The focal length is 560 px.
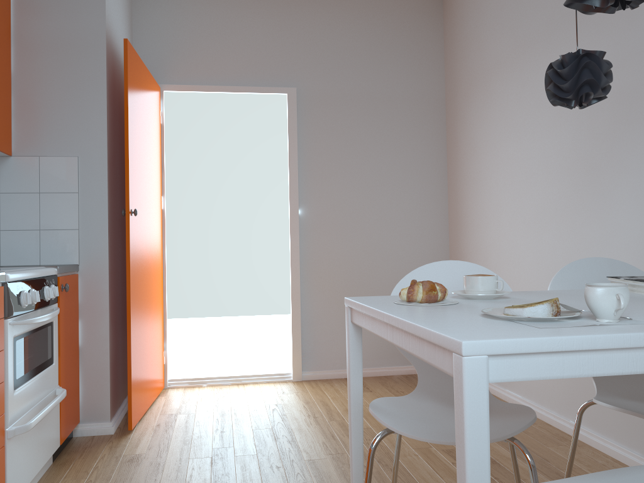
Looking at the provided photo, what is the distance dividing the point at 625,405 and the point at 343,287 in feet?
8.07

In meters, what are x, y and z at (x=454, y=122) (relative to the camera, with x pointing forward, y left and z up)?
(3.98, -1.06, 0.81)

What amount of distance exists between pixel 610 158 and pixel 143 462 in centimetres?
242

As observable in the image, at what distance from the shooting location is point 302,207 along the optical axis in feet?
12.9

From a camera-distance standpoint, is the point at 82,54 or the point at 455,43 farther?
the point at 455,43

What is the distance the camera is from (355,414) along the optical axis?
64.8 inches

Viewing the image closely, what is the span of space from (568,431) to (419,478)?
95 cm

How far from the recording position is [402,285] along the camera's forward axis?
6.39ft

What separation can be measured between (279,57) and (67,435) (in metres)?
2.74

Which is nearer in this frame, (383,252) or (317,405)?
(317,405)

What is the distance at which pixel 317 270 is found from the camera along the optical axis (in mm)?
3948

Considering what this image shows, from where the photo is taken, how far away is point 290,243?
389 cm

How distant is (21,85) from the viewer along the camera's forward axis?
281 cm

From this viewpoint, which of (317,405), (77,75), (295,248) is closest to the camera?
(77,75)

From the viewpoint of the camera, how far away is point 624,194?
2.32 meters

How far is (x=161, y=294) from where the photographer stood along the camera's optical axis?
12.0 feet

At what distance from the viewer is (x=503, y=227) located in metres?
3.32

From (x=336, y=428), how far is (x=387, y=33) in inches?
110

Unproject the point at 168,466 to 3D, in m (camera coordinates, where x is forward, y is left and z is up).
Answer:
(2.38, 0.58, -0.99)

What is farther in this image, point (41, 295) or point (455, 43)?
point (455, 43)

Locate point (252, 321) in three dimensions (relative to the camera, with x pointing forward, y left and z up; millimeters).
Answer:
(15551, 1472, -2411)

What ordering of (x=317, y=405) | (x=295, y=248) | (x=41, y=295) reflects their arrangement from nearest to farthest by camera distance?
(x=41, y=295)
(x=317, y=405)
(x=295, y=248)

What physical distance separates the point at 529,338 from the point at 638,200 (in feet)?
5.59
